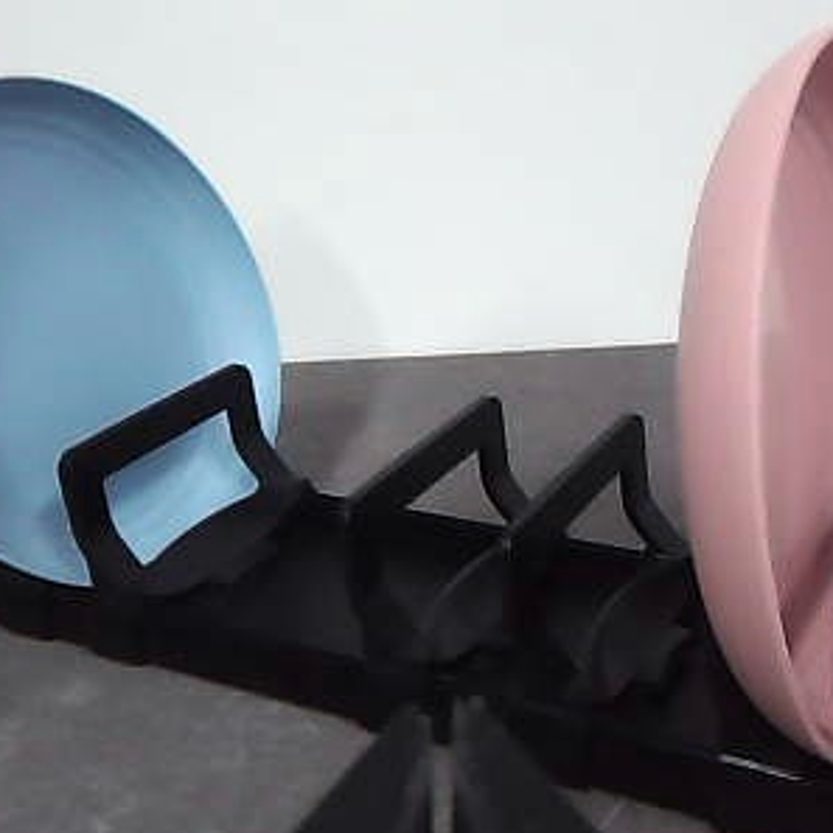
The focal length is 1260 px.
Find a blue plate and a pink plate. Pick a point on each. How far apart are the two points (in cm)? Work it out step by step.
Blue plate: at (51, 326), depth ~ 50.7 cm
Pink plate: at (820, 380), depth ~ 40.2 cm
Gap across the image ~ 27.6 cm
Depth gap = 50.7 - 40.2 = 10.5 cm
Total distance = sqrt(gap across the image**2 + depth gap**2) = sqrt(27.6**2 + 10.5**2) = 29.5 cm
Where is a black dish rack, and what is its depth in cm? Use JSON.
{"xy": [638, 646], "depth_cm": 41.6}
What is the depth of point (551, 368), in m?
0.719
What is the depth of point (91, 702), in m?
0.444
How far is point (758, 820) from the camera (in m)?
0.353
